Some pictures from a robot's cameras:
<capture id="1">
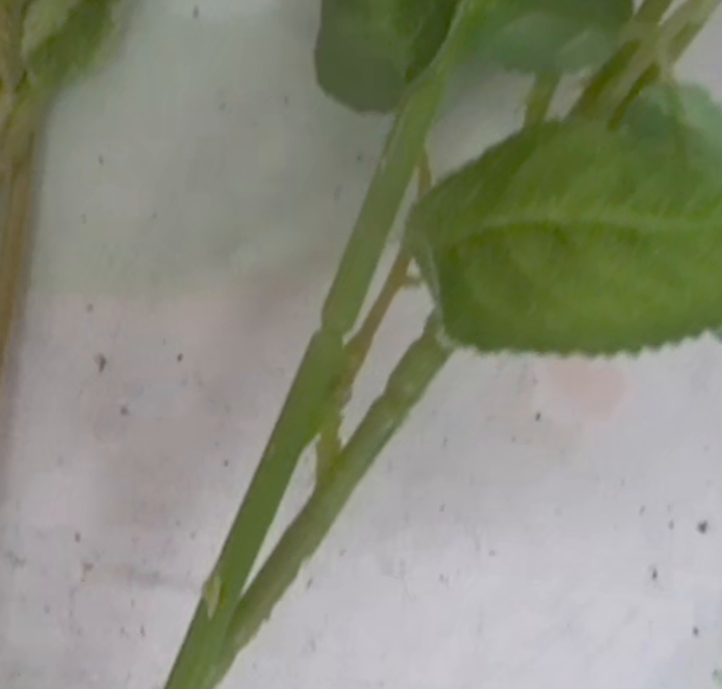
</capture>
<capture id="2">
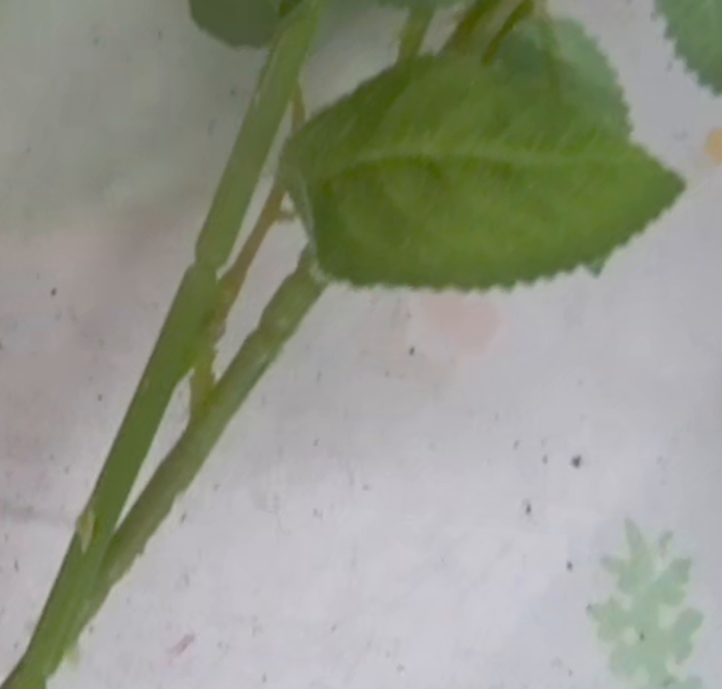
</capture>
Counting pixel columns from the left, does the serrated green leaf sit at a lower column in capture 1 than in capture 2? no
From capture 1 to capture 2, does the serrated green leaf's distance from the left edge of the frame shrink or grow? shrink
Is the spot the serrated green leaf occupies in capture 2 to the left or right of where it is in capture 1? left
